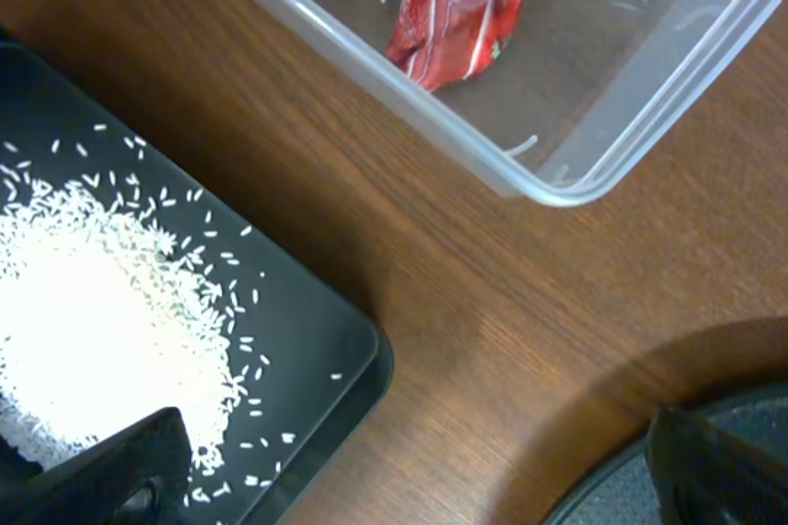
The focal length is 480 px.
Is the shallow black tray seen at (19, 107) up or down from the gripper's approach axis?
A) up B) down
A)
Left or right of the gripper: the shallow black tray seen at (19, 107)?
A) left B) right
A)
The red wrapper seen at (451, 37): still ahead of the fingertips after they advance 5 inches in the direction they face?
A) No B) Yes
B)
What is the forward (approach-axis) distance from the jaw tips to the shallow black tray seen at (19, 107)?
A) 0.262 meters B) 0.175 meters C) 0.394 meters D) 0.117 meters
B)
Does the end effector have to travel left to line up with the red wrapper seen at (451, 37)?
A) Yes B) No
B)
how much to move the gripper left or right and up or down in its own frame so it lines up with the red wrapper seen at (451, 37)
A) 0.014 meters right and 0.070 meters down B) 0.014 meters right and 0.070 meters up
B)
